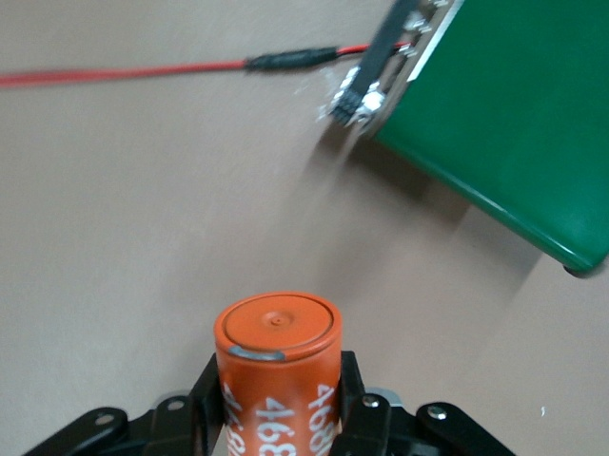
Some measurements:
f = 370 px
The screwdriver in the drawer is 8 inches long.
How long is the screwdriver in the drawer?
8 inches
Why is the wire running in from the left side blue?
The wire coming in from the left is actually red, with a black section along it.
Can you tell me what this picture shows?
An orange cylinder with white printed numbers sits between black gripper parts, near a green object with a metal edge and a red wire on a beige surface.
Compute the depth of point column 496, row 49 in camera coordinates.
Approx. 18.2 cm
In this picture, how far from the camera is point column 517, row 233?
Approx. 21.1 cm
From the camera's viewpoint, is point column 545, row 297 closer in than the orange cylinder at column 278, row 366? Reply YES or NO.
NO
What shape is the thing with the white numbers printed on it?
A cylinder
